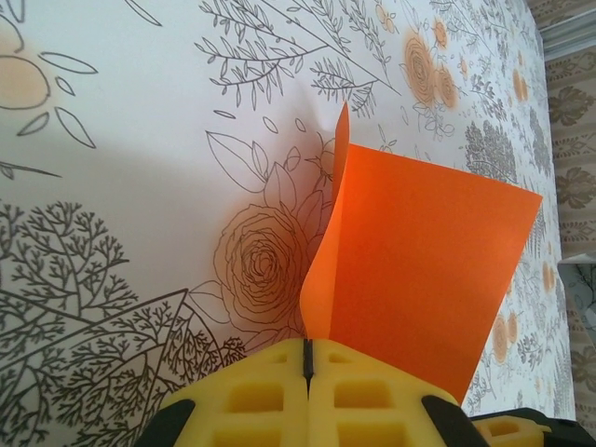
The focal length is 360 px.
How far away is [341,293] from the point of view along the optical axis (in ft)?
0.402

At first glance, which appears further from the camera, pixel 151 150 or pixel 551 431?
pixel 551 431

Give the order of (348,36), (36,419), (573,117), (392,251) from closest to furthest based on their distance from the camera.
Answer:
(36,419)
(392,251)
(348,36)
(573,117)

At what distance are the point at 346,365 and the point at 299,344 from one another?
0.048 feet

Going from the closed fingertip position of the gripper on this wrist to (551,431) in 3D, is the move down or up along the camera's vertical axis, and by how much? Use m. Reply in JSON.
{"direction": "down", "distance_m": 0.040}

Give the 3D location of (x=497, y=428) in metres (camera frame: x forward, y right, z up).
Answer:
(0.138, 0.075, -0.079)

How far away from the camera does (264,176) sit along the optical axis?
0.122 m

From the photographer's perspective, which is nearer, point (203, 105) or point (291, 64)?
point (203, 105)

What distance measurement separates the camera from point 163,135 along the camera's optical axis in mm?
97

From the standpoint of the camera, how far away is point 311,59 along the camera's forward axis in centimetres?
14.6

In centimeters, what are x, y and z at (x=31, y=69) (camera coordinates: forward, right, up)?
(7.6, -5.7, 3.3)

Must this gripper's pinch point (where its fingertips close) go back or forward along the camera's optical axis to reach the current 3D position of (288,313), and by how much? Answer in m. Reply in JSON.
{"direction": "forward", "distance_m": 0.031}

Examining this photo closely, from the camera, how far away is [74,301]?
78 mm

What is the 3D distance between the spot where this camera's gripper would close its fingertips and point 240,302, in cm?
2.8

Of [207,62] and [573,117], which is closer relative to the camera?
[207,62]

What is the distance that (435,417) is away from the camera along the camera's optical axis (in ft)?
0.186

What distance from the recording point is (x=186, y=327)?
0.097 m

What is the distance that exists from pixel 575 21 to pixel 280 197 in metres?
0.714

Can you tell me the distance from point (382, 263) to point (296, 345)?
0.148 feet

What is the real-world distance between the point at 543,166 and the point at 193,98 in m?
0.553

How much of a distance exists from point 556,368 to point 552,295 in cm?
9.1

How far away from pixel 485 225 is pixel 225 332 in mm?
82

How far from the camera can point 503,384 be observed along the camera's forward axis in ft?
0.959

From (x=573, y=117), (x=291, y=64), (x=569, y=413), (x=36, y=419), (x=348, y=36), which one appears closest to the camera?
(x=36, y=419)

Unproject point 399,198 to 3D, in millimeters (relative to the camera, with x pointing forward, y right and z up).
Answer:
(116, 31, 8)

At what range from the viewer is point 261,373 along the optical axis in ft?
0.236

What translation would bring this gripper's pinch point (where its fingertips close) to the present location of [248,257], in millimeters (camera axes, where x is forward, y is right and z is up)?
(20, -18, 24)
